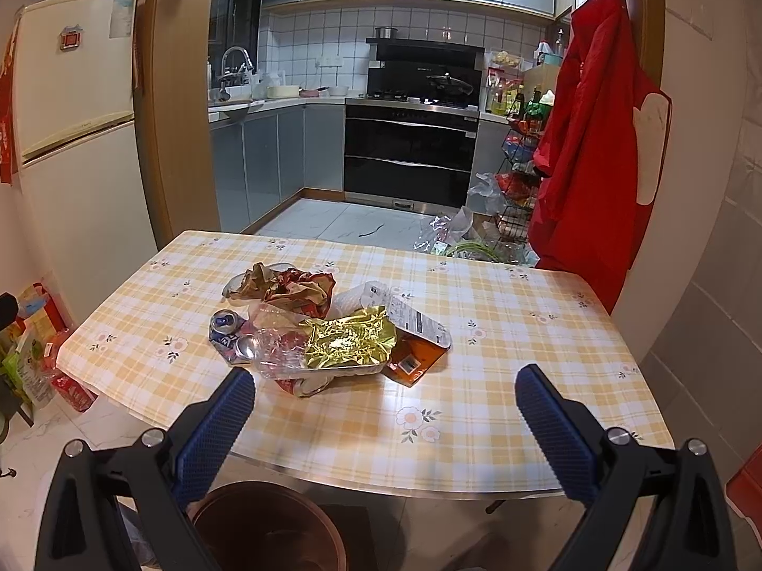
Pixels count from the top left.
> Please provide the camera-relative position of the gold foil wrapper as an (x, y, z) triple in centimetres, using the convention x forward, y left, z up.
(44.2, 3.1, -8.0)
